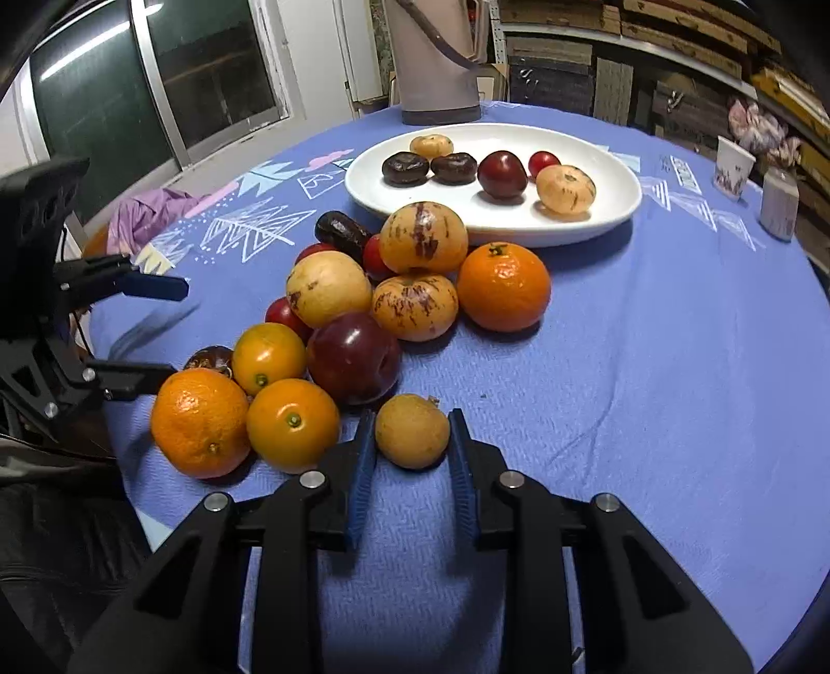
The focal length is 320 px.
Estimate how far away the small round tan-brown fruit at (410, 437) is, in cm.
11.5
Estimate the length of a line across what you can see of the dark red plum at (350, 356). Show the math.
True size ≈ 3.8 cm
Edge pixels: (321, 327), (387, 392)
Apparent size = √((387 - 321)² + (392 - 327)²) = 93 px
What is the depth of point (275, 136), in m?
1.126
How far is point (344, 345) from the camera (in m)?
0.119
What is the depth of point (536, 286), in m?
0.134
